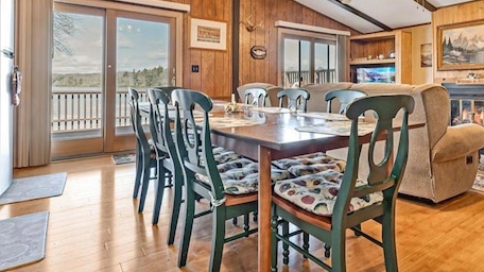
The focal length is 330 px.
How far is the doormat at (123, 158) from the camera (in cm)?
423.8
